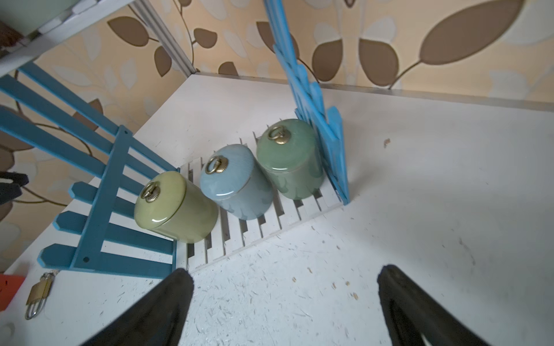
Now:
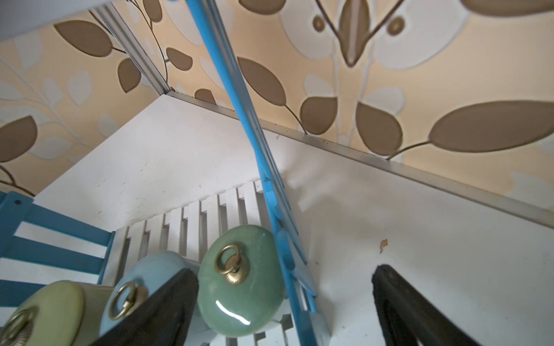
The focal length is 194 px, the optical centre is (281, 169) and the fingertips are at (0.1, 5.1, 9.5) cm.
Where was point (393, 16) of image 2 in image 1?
out of view
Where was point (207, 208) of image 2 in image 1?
[246, 142]
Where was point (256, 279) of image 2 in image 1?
[296, 139]
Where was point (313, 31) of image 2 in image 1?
out of view
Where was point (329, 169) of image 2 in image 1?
[340, 102]
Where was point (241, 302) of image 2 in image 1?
[287, 151]
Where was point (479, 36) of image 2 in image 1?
out of view
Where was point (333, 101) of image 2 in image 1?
[338, 43]
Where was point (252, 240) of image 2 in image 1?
[288, 123]
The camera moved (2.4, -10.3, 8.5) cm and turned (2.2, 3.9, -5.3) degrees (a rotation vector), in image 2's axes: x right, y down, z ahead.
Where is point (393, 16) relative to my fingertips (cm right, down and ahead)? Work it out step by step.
In image 1: out of view, so can't triangulate
Depth by eye: about 20.0 cm
Right of the camera: about 11.5 cm
Down from the camera: about -14.7 cm
Offset = (right, down, depth) - fingertips = (11.5, -14.7, 20.0) - (0.1, 5.1, 9.5) = (11.4, -19.8, 10.5) cm
Is that point where the fingertips would close? no
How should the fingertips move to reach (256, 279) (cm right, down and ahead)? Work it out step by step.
In image 1: (296, 139)
Lens distortion: small, but non-square pixels can throw off triangulation
Depth by eye: about 15.6 cm
Right of the camera: about -2.1 cm
Down from the camera: about 8.3 cm
Offset = (right, down, depth) - fingertips = (-2.1, 8.3, 15.6) - (0.1, 5.1, 9.5) = (-2.2, 3.2, 6.1) cm
Is that point where the fingertips would close? no
